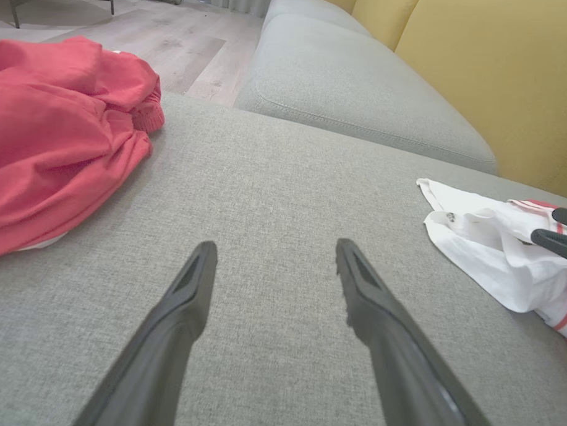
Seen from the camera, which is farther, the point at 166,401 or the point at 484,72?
the point at 484,72

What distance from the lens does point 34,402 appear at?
11.7cm

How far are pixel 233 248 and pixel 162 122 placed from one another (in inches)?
6.31

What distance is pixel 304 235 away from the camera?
22.4 cm

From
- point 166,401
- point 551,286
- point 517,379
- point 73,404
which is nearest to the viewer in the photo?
point 166,401

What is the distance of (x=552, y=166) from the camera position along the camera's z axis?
0.584 m

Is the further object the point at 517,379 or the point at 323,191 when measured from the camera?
the point at 323,191

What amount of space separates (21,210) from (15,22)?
76.13 inches

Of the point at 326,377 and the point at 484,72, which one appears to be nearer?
the point at 326,377

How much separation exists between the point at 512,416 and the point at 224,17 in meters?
3.348

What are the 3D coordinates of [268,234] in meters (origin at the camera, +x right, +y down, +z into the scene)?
(-0.011, 0.016, 0.216)

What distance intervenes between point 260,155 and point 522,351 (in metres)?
0.257

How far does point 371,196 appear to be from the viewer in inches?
11.24

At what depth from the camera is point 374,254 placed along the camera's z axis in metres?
0.226

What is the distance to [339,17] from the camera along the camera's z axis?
1701mm

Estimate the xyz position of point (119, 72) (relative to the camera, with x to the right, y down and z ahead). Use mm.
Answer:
(-130, -111, 234)

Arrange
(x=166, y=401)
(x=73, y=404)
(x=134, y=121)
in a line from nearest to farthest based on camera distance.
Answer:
(x=166, y=401) < (x=73, y=404) < (x=134, y=121)

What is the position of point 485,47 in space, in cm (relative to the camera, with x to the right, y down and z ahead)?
(54.7, -44.7, 82.4)

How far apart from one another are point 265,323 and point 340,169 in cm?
19.4

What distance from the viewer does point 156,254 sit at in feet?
0.596

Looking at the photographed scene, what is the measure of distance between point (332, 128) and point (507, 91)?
47.4cm

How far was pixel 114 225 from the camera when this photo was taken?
0.191m

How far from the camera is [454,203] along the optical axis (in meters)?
0.291
